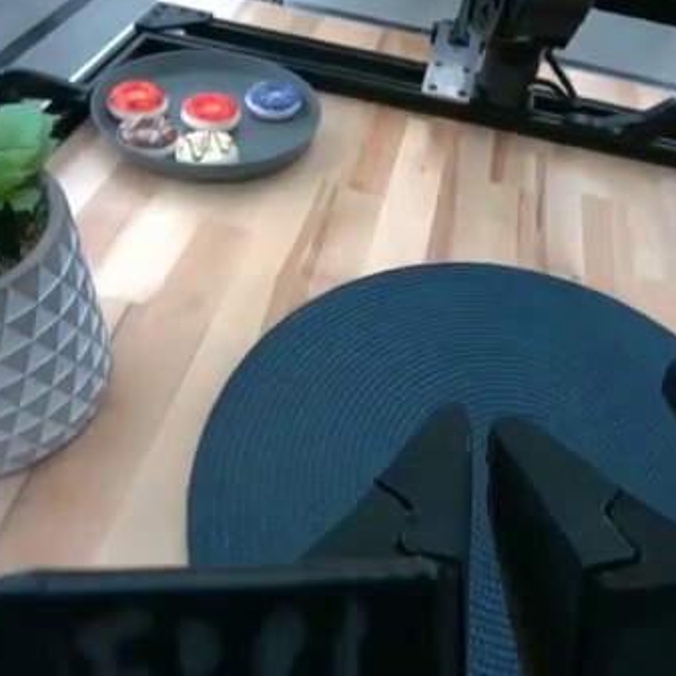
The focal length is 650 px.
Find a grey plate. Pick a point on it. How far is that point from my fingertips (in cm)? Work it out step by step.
Where the fingertips would meet: at (486, 435), depth: about 11.0 cm
Grey plate: at (205, 71), depth: about 63.4 cm
Forward = object depth - fingertip depth = 63.4 - 11.0 = 52.4 cm
Right of the fingertips: about -22.6 cm
Down from the fingertips: about -26.4 cm
Distance = sqrt(forward^2 + right^2 + down^2) = sqrt(52.4^2 + (-22.6)^2 + (-26.4)^2) = 62.9 cm
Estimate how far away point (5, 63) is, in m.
2.158
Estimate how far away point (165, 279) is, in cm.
45.3
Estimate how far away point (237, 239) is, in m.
0.494
